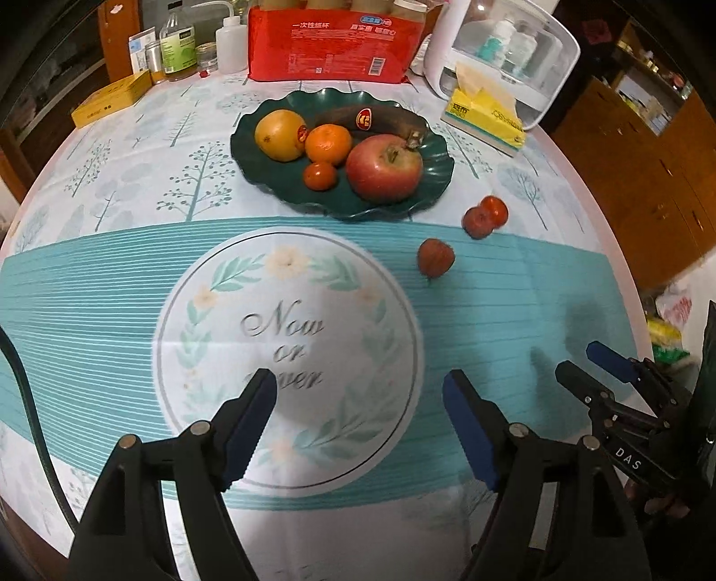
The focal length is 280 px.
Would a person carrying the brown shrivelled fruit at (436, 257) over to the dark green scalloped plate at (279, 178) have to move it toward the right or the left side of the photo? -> left
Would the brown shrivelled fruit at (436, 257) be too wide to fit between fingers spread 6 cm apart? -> no
